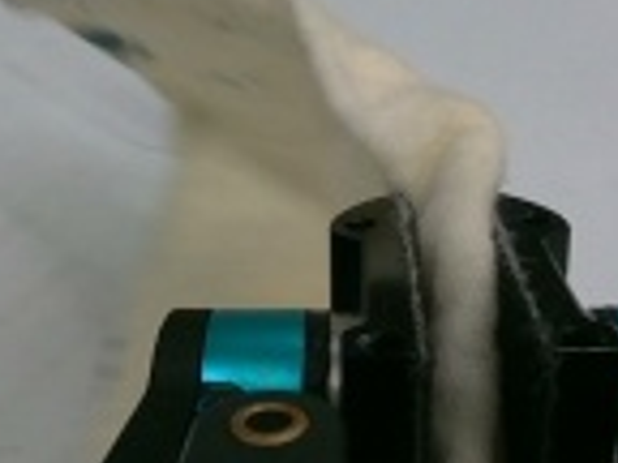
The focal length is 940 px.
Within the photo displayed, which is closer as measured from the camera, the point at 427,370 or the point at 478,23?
the point at 427,370

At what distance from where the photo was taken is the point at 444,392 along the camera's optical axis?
0.090 meters

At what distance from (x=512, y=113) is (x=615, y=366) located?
0.183 meters

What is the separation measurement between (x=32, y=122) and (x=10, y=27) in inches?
1.70

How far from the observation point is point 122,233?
9.33 inches

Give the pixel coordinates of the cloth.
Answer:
(293,92)

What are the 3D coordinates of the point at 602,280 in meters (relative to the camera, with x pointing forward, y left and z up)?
(0.218, -0.070, -0.012)

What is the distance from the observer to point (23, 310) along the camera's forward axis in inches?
8.84

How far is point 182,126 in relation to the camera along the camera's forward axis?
0.844ft

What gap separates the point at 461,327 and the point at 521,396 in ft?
0.036

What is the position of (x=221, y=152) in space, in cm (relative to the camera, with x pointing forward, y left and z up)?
(24.7, 2.3, 2.1)

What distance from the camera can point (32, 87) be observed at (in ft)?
0.893

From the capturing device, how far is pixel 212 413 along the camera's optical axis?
0.071 m

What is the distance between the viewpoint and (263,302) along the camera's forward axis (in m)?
0.221

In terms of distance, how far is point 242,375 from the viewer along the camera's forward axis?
8.2 cm
